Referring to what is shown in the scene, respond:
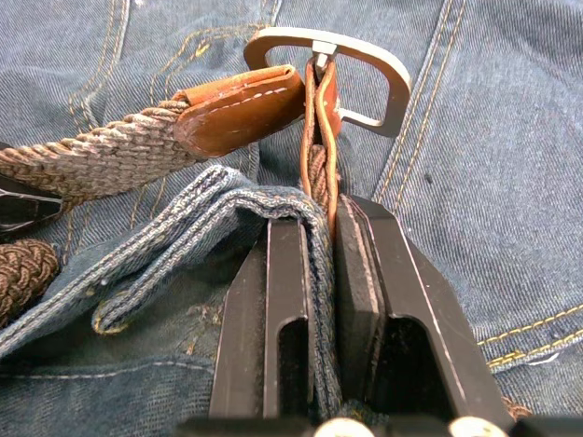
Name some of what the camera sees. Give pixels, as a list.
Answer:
- buckle (367, 67)

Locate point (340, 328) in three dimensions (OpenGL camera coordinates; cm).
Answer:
(0.9, -2.0, -6.5)

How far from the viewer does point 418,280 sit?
0.206 ft

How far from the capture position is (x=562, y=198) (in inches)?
4.80

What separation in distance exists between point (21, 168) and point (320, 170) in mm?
95

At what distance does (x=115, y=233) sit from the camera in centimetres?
12.1

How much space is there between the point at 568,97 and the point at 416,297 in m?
0.14

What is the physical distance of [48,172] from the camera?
11.8 cm

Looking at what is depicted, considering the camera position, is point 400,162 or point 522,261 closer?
point 522,261

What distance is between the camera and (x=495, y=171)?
12.9cm

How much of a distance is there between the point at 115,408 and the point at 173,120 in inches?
2.86

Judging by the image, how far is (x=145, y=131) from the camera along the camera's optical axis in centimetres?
10.7

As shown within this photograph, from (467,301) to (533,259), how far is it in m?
0.02

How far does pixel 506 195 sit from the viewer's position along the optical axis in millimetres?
123

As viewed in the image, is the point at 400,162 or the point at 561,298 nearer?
the point at 561,298

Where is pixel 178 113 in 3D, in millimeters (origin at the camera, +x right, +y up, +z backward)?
(-30, 28, -96)

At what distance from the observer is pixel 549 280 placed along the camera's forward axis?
0.337 ft
